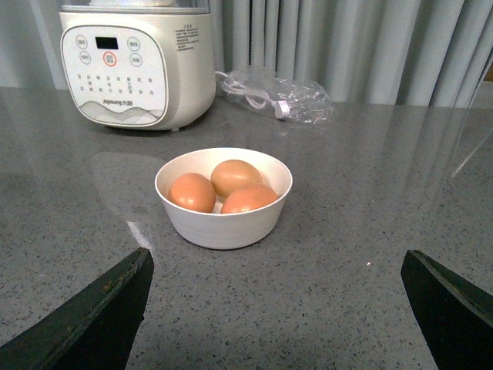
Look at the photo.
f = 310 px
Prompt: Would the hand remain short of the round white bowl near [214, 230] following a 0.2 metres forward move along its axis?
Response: no

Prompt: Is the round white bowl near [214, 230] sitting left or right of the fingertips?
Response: left

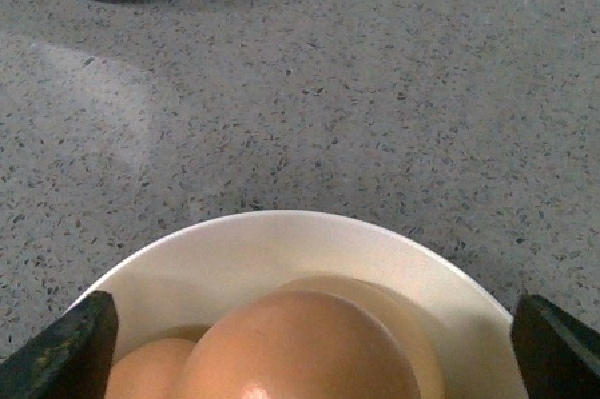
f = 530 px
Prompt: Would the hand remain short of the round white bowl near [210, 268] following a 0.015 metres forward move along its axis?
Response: yes

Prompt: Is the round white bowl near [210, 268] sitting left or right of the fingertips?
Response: left

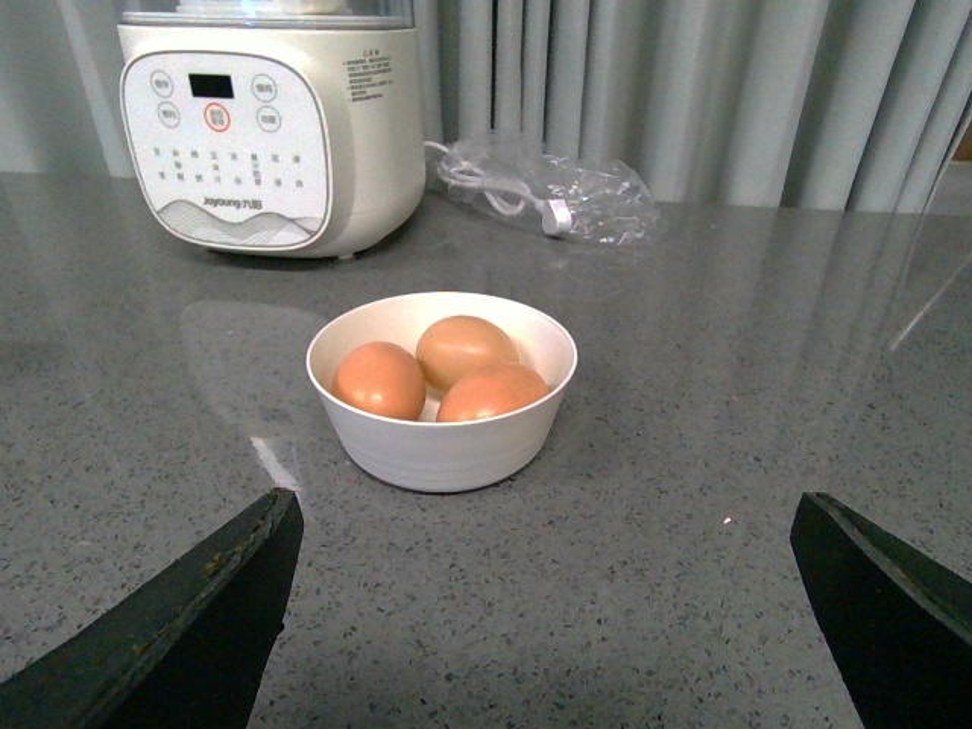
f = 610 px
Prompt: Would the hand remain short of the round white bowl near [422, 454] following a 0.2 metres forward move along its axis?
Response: no

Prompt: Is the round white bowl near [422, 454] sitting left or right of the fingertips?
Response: left

